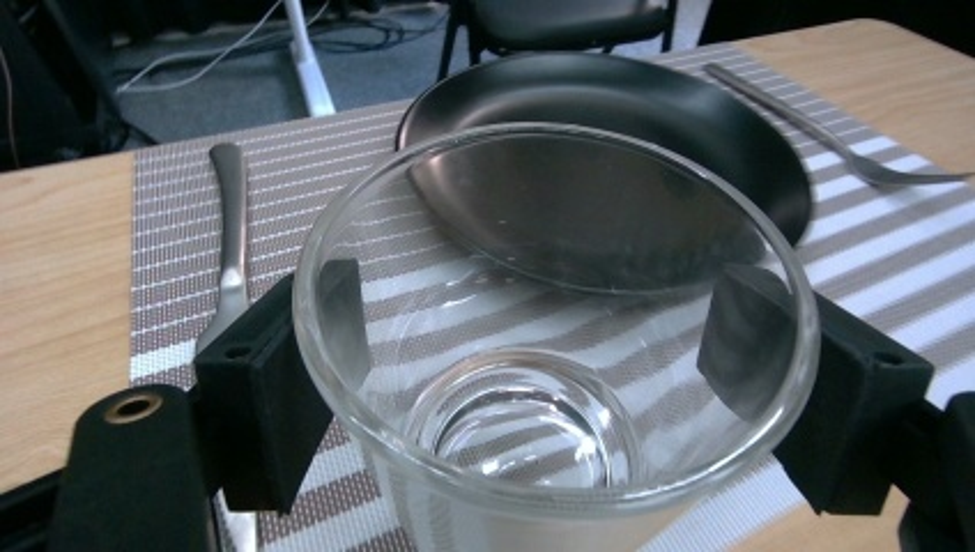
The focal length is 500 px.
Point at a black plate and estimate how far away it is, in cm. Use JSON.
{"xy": [596, 90], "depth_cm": 31.9}
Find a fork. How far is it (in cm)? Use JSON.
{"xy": [865, 166], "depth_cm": 30.6}
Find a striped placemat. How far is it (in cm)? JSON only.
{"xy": [888, 242], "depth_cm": 26.1}
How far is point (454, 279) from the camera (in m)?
0.129
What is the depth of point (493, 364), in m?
0.148
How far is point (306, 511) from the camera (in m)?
0.163
